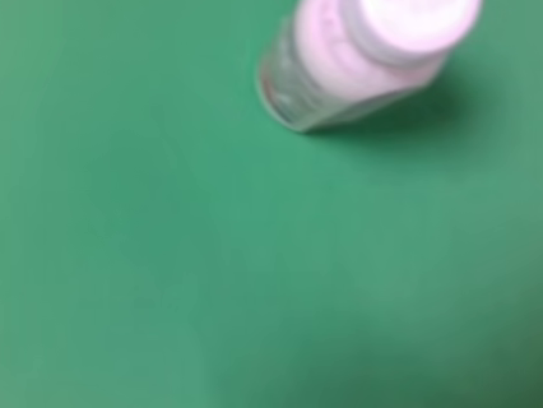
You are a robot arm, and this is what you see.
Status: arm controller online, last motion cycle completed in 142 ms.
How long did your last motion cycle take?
My last motion cycle took 142 ms.
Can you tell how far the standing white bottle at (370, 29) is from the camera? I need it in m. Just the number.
0.244
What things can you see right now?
I can see a bottle with a white cap and a green surface.
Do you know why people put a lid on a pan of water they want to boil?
A lid traps heat and steam, so the water boils faster.
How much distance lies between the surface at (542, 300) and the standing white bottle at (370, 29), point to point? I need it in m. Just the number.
0.204
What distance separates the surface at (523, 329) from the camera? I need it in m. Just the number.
0.387
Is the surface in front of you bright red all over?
No, it's green.
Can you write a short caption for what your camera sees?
A blurry bottle with a white cap stands near the top of a plain green surface.
